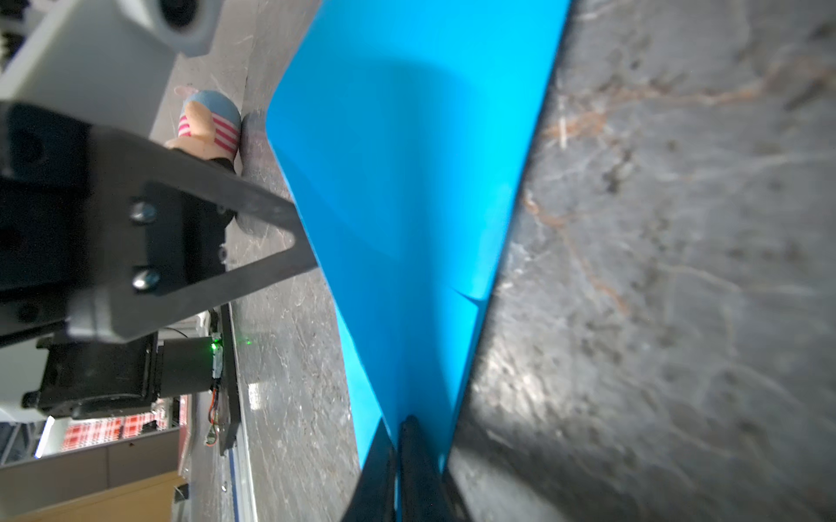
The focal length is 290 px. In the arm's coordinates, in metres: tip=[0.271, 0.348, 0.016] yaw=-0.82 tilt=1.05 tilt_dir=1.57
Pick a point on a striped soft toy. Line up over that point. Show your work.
Striped soft toy: pixel (210, 122)
Where the gripper would land: (411, 424)
Offset right in the picture ~ -0.333 m
Offset up in the picture ~ 0.260 m
Picture right, in the arm's axes = (cos(yaw), sin(yaw)) = (cos(-0.82), sin(-0.82)) = (0.682, -0.731)
Picture up, in the arm's axes = (-sin(yaw), cos(yaw)) = (0.731, 0.682)
Move = offset right * picture right + offset up * picture up = -0.333 * (0.682, -0.731) + 0.260 * (0.731, 0.682) = (-0.037, 0.421) m
New position = tip + move = (0.271, 0.348) + (-0.037, 0.421) = (0.234, 0.769) m
Length of the move = sqrt((-0.037)**2 + 0.421**2) = 0.423 m
Lined up already (within 0.02 m)? 0.423 >= 0.02, so no
